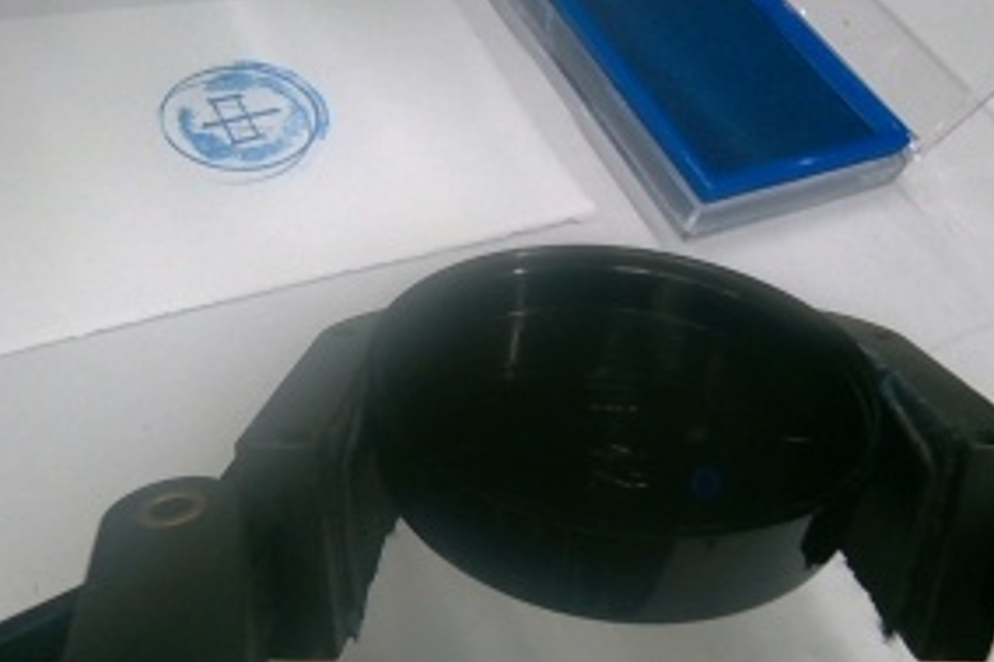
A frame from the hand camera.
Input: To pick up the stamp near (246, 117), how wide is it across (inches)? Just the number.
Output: 1.6
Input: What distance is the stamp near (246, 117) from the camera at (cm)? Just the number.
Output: 19.8
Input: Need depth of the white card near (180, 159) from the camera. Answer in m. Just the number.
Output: 0.186
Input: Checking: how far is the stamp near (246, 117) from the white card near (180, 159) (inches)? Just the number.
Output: 0.9
